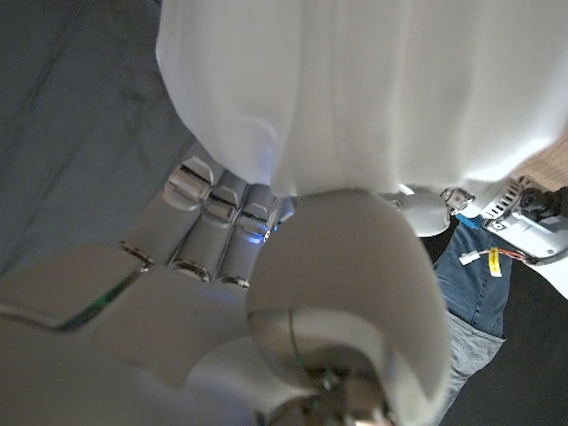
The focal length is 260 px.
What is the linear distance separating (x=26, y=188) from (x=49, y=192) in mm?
35

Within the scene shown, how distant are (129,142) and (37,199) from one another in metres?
0.20

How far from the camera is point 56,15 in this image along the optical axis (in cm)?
40.6

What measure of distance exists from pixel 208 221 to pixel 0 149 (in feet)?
1.89

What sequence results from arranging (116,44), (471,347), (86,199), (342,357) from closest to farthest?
(342,357) → (116,44) → (86,199) → (471,347)

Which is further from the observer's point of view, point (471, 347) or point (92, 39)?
point (471, 347)

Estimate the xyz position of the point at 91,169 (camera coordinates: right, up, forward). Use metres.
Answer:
(-0.422, 0.087, 0.572)

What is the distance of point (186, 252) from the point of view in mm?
99

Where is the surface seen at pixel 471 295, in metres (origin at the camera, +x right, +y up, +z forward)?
(0.800, -0.326, 1.127)

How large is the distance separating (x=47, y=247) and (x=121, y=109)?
33.4 cm

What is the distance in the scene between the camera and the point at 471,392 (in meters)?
1.54

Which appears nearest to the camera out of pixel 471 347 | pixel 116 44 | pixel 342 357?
pixel 342 357

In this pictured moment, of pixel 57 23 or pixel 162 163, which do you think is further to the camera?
pixel 162 163

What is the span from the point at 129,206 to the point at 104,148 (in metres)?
0.15

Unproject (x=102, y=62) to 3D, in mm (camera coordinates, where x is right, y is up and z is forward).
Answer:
(-330, 253, 478)

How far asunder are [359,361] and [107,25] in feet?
1.98

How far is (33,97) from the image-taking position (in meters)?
0.44

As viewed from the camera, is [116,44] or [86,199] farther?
[86,199]

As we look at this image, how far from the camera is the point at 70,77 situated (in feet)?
1.52

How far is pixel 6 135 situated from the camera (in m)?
0.44

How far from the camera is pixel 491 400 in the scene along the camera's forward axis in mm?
1512

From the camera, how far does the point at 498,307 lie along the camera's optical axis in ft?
3.67

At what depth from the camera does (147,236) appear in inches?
3.55
